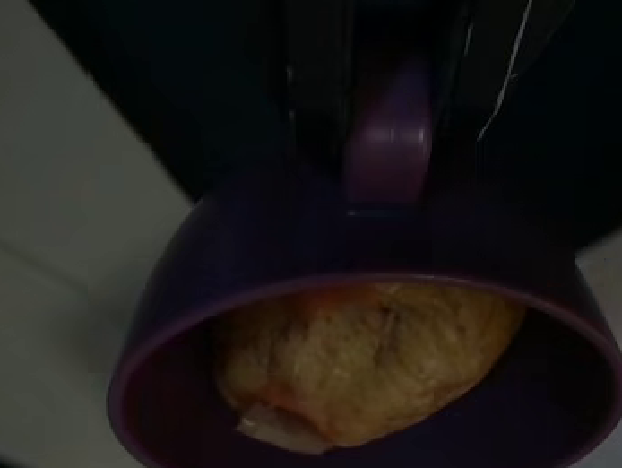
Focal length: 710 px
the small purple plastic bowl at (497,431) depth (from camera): 16.2 cm
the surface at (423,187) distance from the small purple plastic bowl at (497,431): 8.6 cm
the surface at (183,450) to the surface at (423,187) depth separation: 6.0 cm
